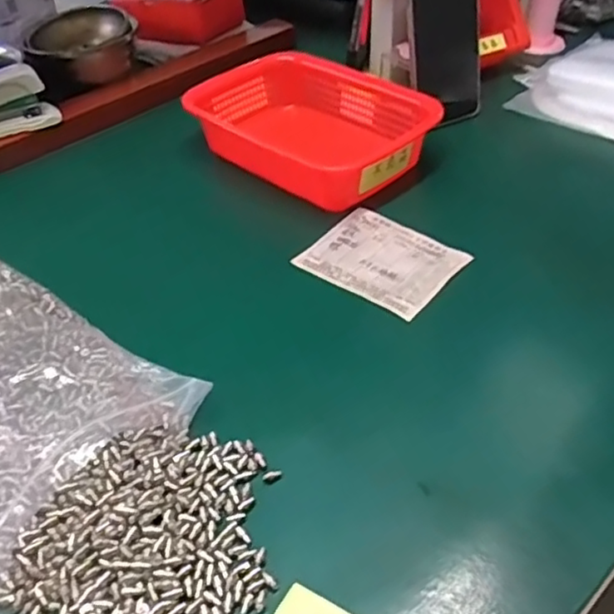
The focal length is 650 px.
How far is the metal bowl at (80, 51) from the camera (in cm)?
73.9
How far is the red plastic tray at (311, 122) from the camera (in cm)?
61.6
